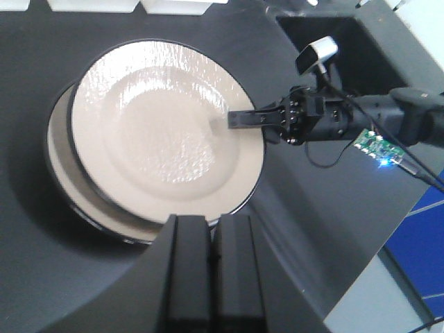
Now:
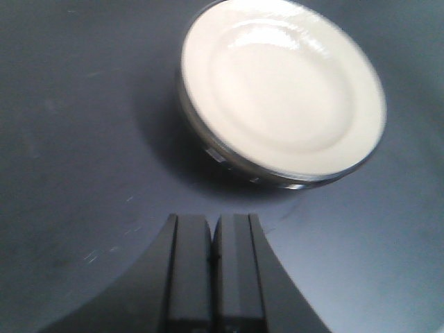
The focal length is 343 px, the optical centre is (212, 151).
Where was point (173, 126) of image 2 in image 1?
[38, 183]
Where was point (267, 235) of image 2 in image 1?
hidden
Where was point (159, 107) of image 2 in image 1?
[24, 161]
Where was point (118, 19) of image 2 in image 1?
out of view
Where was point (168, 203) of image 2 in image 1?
[27, 271]
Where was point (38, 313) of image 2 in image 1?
out of view
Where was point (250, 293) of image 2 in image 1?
on the gripper
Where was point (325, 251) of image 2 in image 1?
hidden
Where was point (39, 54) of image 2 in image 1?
out of view
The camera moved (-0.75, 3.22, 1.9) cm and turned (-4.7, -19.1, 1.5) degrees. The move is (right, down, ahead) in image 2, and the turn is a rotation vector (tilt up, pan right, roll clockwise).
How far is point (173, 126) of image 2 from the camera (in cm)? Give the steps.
In image 1: (38, 183)
Lens distortion: small
Without the rotation = (38, 183) rotated by (4.7, 19.1, -1.5) degrees = (166, 155)
Shift in y = 155 - 126 = 29 px
Pixels from centre = 155 - 151 = 4 px
Depth = (focal length × move down - pixels from centre × move ahead) / shift = (343 × 3.22 - 4 × 1.9) / 29 = (1104.46 - 7.6) / 29 = 1096.86 / 29 = 37.8 cm
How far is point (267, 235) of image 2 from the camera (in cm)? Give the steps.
In image 1: hidden, so can't triangulate
Depth ≈ 34.8 cm
